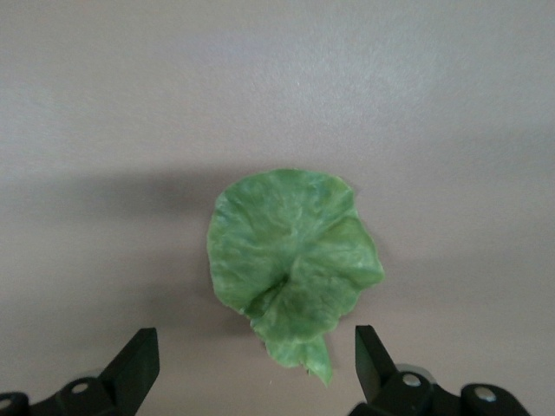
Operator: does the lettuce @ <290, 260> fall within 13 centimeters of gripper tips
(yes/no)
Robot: Yes.
